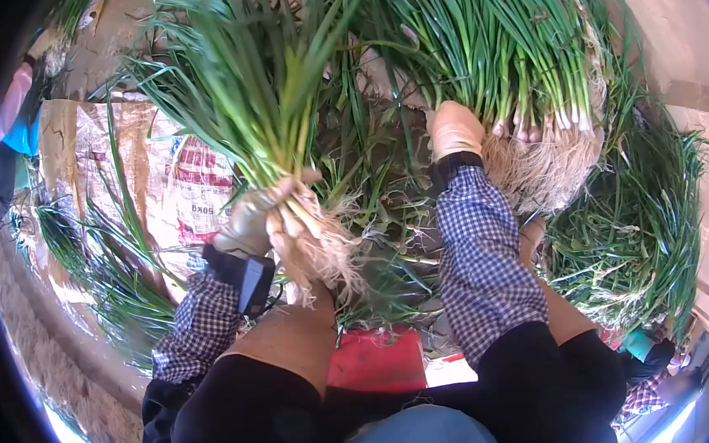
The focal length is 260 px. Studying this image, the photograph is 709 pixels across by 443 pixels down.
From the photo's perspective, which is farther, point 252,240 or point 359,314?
point 359,314

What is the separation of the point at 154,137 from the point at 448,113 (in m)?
0.547

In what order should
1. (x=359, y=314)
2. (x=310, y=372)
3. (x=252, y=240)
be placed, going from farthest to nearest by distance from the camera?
(x=359, y=314)
(x=252, y=240)
(x=310, y=372)

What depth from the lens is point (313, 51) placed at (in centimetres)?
30.1

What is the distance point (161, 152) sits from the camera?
0.402 metres

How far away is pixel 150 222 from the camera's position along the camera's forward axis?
1.399ft

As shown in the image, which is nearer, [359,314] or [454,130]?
[454,130]

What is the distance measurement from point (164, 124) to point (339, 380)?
0.604m

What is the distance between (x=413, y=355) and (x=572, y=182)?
460mm

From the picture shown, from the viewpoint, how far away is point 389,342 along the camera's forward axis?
522 mm

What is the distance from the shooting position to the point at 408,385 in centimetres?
39.4

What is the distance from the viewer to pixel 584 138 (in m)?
0.244

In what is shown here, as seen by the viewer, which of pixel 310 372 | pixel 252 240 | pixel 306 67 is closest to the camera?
pixel 310 372

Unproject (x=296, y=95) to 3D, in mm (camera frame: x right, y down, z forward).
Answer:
(-79, -163, 303)

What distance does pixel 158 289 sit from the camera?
486mm

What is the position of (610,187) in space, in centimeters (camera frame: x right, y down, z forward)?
(66.7, -8.1, 41.8)

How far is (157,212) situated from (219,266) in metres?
0.285

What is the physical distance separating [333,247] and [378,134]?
0.244 metres

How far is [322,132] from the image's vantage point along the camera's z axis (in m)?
0.431

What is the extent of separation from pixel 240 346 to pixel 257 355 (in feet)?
0.086

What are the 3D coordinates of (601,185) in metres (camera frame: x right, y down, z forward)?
(0.649, -0.089, 0.439)

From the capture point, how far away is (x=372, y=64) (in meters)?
0.392

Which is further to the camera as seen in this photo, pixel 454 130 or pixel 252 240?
pixel 454 130
